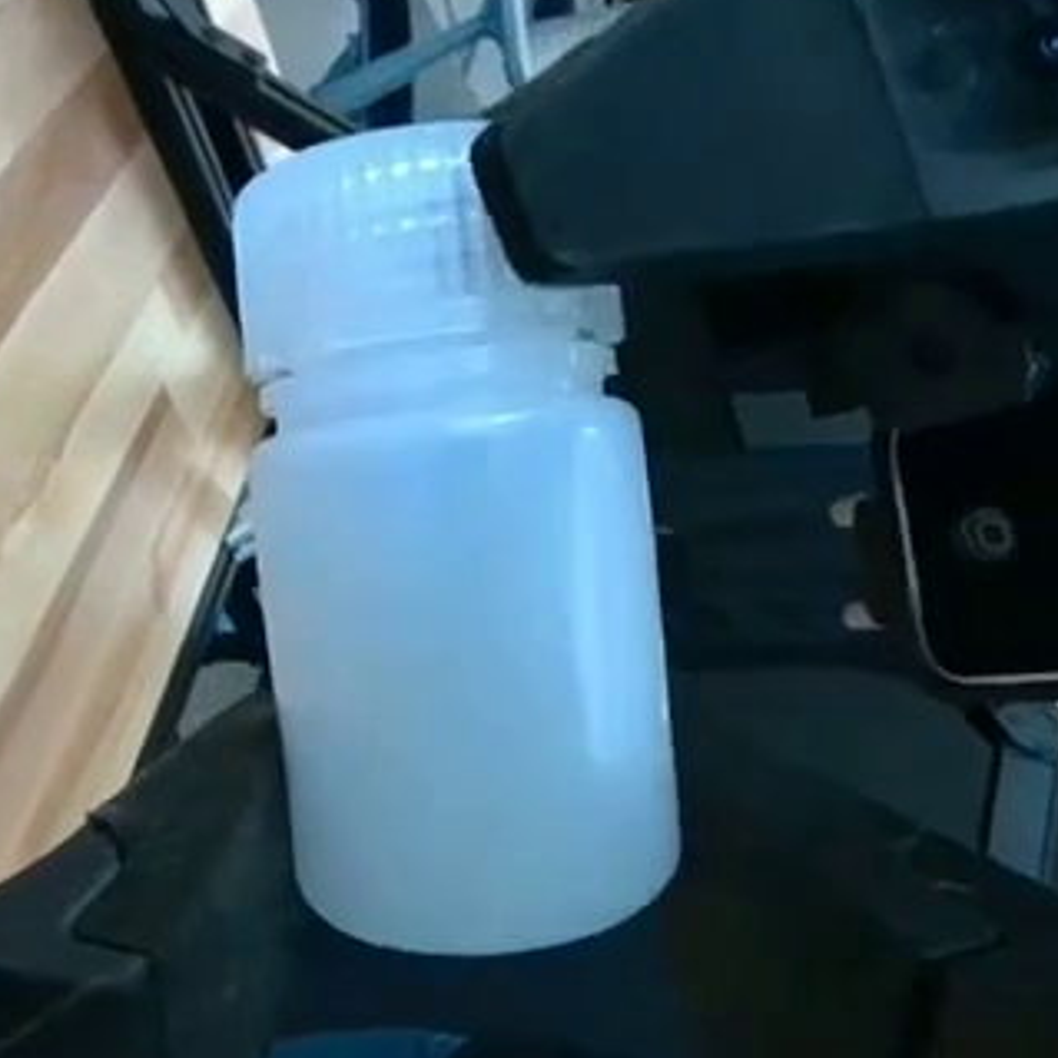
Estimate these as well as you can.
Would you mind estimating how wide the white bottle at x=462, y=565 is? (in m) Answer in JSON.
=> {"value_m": 0.032}
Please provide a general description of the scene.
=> A translucent white plastic bottle with a ribbed screw cap is positioned among the dark parts of a gripper. A light wooden surface with visible grain appears on the left, edged by a dark frame. Dark equipment, including a black rounded panel with a pale edge, is visible on the right.
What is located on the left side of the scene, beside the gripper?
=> A light wooden surface
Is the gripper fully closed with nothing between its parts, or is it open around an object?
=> Open around an object
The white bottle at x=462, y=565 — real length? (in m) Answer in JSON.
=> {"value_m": 0.065}
